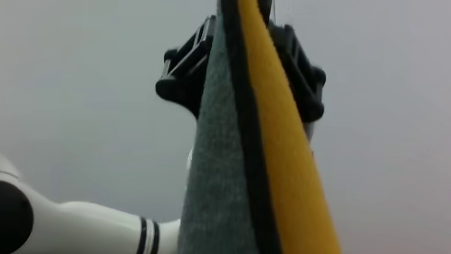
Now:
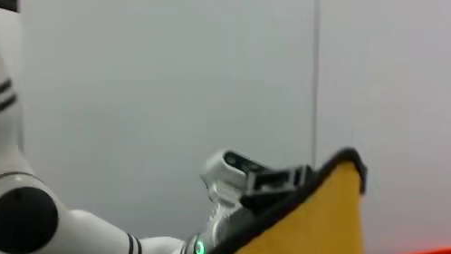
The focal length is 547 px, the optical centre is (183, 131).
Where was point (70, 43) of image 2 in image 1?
[27, 80]
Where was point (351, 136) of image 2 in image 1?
[323, 159]
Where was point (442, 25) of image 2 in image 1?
[405, 39]
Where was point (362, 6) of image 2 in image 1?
[321, 26]
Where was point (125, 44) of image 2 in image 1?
[83, 77]
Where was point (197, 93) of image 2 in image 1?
[160, 123]
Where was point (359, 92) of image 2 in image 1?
[327, 112]
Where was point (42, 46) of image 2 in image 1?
out of view
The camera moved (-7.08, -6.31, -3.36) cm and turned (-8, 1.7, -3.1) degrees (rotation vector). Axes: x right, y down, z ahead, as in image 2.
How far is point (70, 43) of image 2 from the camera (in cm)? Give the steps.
Same point in image 1: (27, 80)
Lens distortion: small
Corrected for the turn = (27, 80) rotated by (8, -1.7, 3.1) degrees = (10, -9)
Shift in x = 10 - 70 = -60 px
Pixels from centre = 10 - 183 = -173 px
Depth = (focal length * move right - pixels from centre * move ahead) / shift = (547 * (-7.08) - (-173) * (-3.36)) / (-60) = (-3872.76 - 581.28) / (-60) = -4454.04 / (-60) = 74.2 cm
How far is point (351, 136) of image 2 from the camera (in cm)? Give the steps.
Same point in image 1: (323, 159)
Lens distortion: small
Corrected for the turn = (323, 159) rotated by (8, -1.7, 3.1) degrees = (306, 90)
Shift in y = 90 - 136 = -46 px
Pixels from centre = 90 - 131 = -41 px
Depth = (focal length * move down - pixels from centre * move ahead) / shift = (547 * (-6.31) - (-41) * (-3.36)) / (-46) = (-3451.57 - 137.76) / (-46) = -3589.33 / (-46) = 78.0 cm
